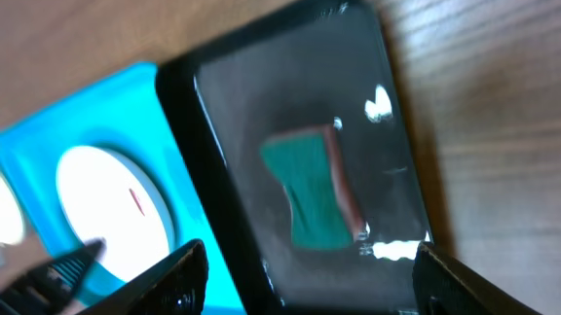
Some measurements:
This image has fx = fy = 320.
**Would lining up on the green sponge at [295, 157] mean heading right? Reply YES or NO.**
NO

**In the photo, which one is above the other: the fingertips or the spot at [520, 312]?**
the fingertips

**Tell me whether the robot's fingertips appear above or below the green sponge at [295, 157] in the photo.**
below

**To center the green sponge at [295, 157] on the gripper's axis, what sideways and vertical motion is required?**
1.2 cm left and 5.1 cm down

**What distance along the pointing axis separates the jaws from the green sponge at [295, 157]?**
16.6 cm

